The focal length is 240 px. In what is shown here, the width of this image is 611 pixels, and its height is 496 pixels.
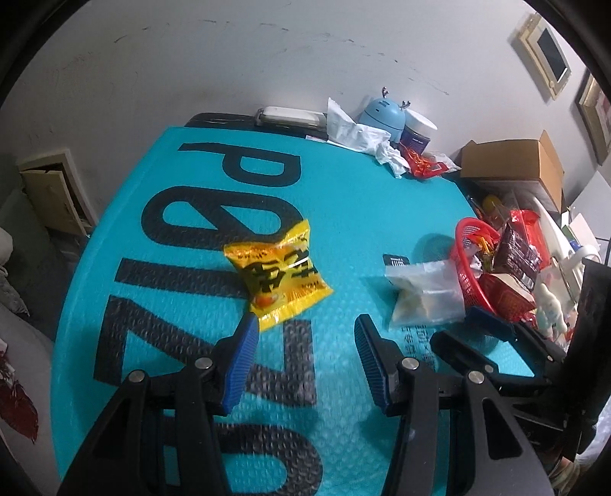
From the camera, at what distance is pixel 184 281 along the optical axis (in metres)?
0.174

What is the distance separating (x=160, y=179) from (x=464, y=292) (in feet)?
1.161

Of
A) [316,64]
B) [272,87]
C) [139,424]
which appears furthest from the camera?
[272,87]

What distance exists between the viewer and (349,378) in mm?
165

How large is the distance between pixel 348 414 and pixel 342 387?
0.023 metres

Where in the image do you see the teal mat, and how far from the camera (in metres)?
(343, 213), 0.270 metres

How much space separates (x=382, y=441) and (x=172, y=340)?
18.2 centimetres

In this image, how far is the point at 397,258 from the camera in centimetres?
25.3

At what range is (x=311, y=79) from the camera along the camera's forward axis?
34.2cm

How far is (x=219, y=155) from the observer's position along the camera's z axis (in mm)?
274

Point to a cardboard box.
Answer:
(512,160)

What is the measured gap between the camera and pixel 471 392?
53mm

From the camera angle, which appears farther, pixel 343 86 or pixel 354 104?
pixel 354 104

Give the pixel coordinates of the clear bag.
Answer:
(426, 295)

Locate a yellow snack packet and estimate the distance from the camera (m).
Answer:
(276, 276), 0.158 m

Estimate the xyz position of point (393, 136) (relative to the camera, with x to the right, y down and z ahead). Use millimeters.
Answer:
(163, -223, 368)

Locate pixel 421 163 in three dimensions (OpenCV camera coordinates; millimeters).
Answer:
(218, -176, 370)

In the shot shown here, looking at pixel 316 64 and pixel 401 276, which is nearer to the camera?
pixel 401 276

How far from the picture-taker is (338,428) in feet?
0.458

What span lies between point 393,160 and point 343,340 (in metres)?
0.310

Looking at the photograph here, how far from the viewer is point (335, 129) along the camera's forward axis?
0.357 meters
